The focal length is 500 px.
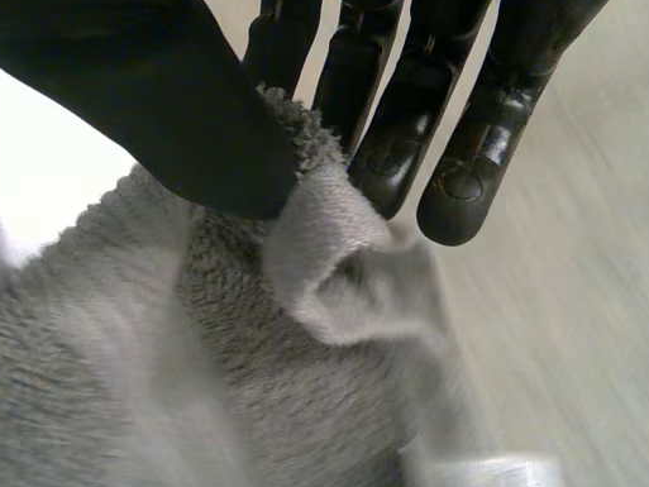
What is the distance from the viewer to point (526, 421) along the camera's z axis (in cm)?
56.8

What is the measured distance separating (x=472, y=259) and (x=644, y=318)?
0.611 feet

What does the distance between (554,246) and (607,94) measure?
0.621 feet

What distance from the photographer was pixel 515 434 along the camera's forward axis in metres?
0.57

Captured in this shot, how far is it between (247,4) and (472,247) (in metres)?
0.49

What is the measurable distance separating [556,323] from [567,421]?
0.11m

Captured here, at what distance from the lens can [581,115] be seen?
0.60 m

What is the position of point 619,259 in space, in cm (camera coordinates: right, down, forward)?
(32.6, 1.8, 56.5)

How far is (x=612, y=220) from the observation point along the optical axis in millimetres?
572

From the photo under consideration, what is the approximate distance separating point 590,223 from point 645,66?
194mm

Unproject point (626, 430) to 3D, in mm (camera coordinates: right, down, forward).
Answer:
(318, 197, 542)

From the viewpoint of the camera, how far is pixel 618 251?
0.57 metres

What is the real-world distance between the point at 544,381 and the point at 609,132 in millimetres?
295

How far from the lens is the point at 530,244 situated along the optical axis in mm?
592

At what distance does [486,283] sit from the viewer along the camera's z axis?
599mm

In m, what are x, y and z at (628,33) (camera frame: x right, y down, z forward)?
(0.356, -0.247, 0.593)

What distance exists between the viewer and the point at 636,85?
22.96 inches

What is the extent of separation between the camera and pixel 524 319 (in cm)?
58.3
